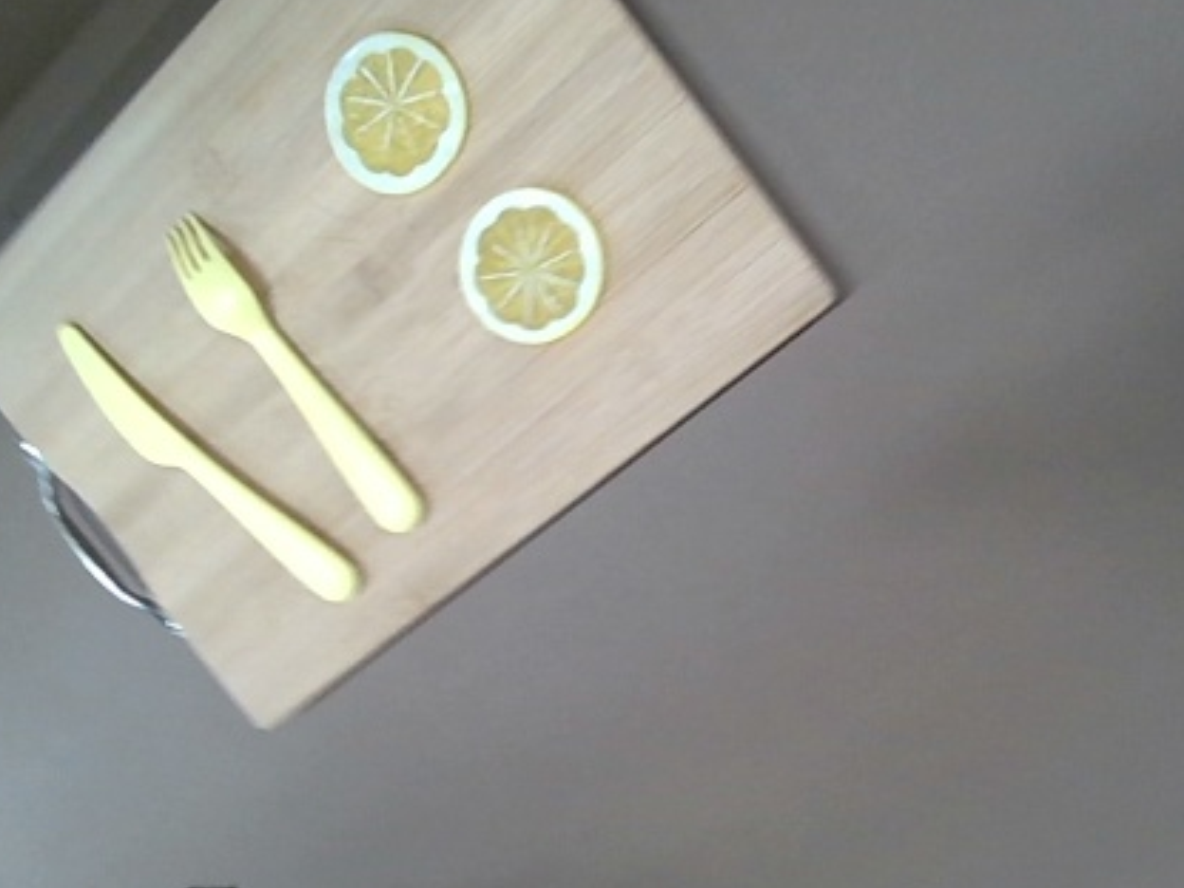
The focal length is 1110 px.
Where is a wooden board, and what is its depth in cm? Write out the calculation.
Location: (385, 257)
Endpoints: (184, 41), (549, 522)
Span in the image = √((549 − 184)² + (522 − 41)²) = 604 px
Real span ≈ 24.5 cm
Depth = focal length × real span / span in the image = 1110 × 24.5 / 604 = 45.0 cm
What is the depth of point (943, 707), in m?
0.455
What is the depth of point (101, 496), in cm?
50.0
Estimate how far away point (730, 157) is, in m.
0.407
